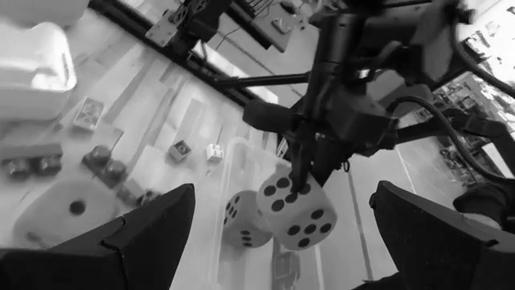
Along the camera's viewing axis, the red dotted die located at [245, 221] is 44.3 cm out.
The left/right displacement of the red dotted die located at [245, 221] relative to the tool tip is 3.6 cm left.
